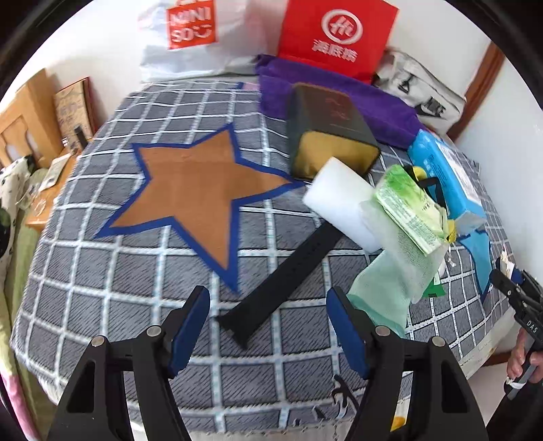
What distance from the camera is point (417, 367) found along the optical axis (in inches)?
2.17

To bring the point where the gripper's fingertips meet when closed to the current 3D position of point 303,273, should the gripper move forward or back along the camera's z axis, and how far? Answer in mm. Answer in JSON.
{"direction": "forward", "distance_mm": 25}

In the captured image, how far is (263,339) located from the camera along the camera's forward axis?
5.15 inches

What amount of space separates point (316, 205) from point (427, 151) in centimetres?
23.5

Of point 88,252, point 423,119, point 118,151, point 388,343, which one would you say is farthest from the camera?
point 423,119

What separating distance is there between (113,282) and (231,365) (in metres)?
0.107

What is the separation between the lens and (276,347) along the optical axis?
129 mm

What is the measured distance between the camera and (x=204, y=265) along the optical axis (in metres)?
0.148

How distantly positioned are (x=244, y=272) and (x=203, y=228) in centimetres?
4.9

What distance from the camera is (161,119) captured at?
0.221m

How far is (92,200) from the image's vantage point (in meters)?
0.147

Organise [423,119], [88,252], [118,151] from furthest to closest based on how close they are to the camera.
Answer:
1. [423,119]
2. [118,151]
3. [88,252]

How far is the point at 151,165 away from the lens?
182 millimetres

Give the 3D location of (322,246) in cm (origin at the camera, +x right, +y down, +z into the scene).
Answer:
(4.5, 0.8, 16.8)

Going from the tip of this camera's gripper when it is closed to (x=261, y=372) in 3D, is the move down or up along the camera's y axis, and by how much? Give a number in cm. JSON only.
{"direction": "down", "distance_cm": 5.8}

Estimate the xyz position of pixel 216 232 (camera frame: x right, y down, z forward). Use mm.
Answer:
(-40, -2, 161)

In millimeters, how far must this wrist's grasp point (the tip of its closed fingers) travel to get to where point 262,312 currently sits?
21

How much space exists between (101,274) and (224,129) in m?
0.203

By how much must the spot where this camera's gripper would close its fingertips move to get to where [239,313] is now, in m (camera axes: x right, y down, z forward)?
(-0.020, 0.019, 0.006)

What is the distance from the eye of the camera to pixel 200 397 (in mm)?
103

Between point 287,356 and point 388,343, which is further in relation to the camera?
point 287,356

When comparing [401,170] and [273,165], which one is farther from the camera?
[273,165]

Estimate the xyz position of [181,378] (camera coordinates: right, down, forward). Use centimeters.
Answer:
(-5.8, 9.6, 10.7)

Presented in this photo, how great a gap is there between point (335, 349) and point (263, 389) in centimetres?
6.0

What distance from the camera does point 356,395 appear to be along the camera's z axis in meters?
0.113

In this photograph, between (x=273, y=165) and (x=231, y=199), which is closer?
(x=231, y=199)

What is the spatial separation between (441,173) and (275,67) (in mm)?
327
